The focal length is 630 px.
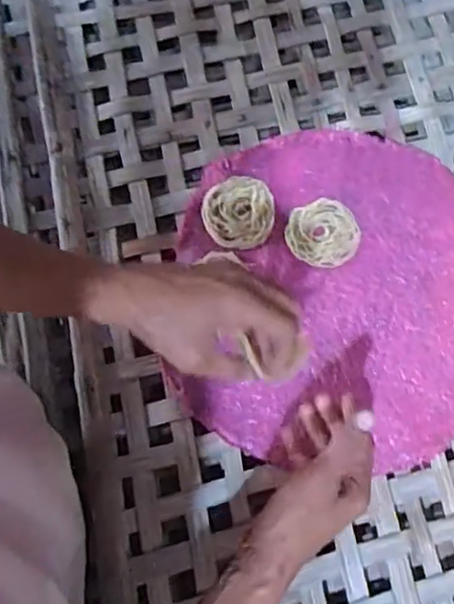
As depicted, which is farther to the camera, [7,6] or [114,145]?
[7,6]

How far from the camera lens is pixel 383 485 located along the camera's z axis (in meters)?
0.583

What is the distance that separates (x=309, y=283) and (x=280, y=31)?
304 mm

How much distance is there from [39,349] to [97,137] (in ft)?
0.744

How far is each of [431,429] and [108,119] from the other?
458mm

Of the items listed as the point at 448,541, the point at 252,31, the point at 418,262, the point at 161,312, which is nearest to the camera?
the point at 161,312

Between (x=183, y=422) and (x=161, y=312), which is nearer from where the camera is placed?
(x=161, y=312)

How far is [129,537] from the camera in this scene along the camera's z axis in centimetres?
57.7

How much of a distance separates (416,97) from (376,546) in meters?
0.459

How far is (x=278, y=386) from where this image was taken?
0.606 m

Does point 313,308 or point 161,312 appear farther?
point 313,308

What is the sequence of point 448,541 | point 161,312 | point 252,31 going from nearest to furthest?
1. point 161,312
2. point 448,541
3. point 252,31

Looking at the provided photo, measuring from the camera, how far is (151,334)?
0.442 metres

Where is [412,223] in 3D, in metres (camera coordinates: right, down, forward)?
(0.195, -0.083, 0.635)

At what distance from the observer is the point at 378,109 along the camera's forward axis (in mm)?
665

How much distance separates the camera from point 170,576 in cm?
56.8

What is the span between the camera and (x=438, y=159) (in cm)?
64.7

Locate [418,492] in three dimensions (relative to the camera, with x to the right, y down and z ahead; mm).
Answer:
(177, 173, 578)

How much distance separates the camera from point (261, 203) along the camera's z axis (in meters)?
0.648

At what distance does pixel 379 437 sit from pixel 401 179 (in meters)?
0.267

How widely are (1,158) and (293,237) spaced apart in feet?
1.055

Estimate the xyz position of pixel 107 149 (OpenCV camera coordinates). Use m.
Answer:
(-0.124, -0.163, 0.670)

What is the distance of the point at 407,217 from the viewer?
63.7cm
